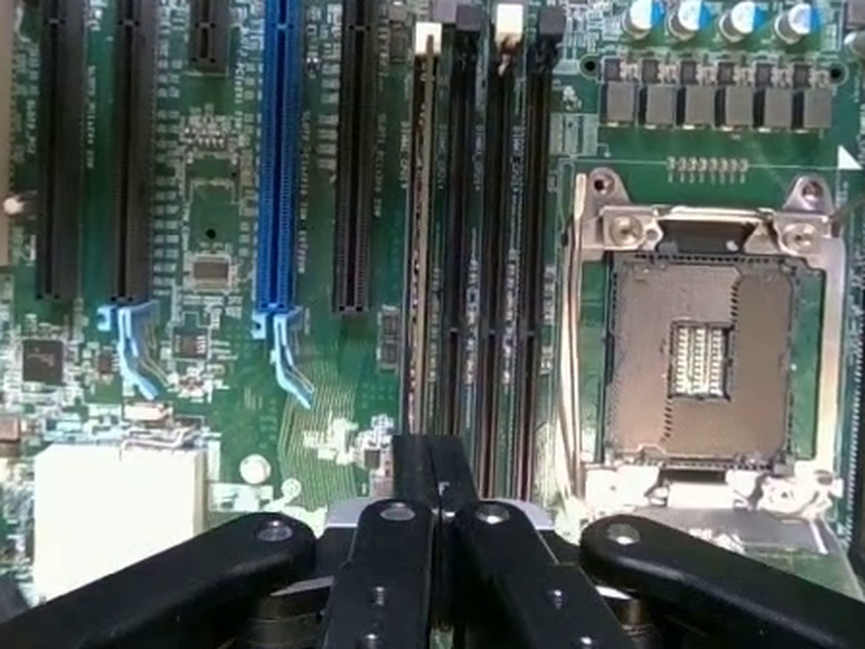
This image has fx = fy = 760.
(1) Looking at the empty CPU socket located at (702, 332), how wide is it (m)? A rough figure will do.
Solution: 0.05 meters
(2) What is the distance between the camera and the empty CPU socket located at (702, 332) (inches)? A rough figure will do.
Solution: 8 inches
